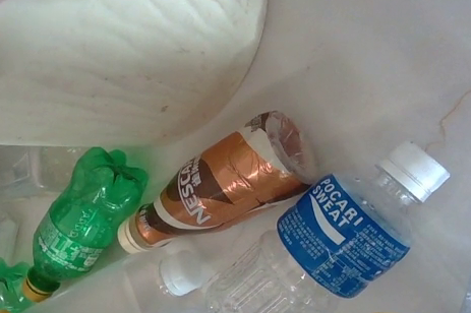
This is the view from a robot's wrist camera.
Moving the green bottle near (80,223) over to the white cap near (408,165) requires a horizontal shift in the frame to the right.
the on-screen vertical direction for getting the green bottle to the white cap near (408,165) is up
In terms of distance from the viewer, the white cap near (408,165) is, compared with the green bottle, closer.
